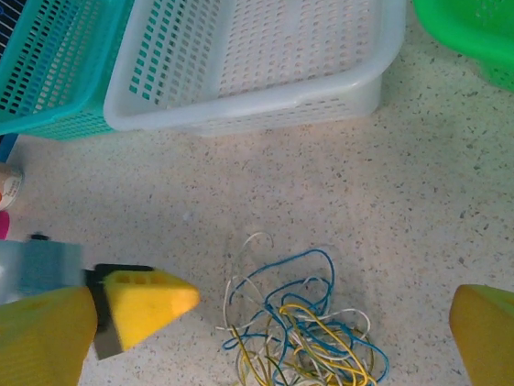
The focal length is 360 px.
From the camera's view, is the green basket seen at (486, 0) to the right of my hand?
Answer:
yes
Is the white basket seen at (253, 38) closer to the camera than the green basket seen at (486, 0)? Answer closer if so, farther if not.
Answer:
farther
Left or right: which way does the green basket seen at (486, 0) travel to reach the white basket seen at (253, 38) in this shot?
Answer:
left
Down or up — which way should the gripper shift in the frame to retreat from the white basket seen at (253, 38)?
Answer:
down
